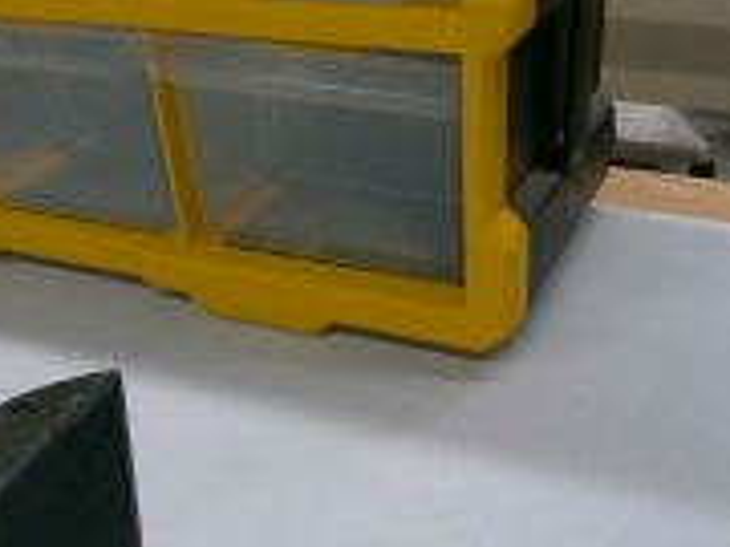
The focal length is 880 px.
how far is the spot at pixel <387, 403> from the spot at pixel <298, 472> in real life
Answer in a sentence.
The spot at pixel <387, 403> lies at a distance from the spot at pixel <298, 472> of about 4.3 cm.

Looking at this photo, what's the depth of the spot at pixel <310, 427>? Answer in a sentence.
The spot at pixel <310, 427> has a depth from the camera of 28.6 cm.

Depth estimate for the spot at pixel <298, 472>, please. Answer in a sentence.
The range from the camera to the spot at pixel <298, 472> is 26.6 cm.

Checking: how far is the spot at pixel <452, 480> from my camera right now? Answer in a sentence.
The distance from the camera to the spot at pixel <452, 480> comes out to 25.7 cm.

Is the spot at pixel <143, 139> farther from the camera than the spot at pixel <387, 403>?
Yes.

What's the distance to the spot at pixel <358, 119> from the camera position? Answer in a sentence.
The estimated depth of the spot at pixel <358, 119> from the camera is 29.6 cm.

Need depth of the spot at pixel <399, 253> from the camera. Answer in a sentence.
The spot at pixel <399, 253> has a depth from the camera of 31.5 cm.

